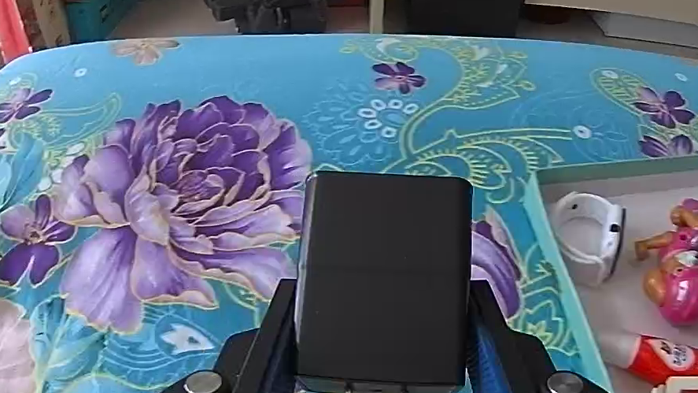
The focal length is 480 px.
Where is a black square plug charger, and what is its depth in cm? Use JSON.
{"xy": [384, 250], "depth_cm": 10.5}
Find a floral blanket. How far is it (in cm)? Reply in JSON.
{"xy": [100, 215], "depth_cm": 28.3}
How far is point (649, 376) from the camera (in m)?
0.198
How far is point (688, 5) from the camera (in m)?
1.277
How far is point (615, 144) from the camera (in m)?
0.349
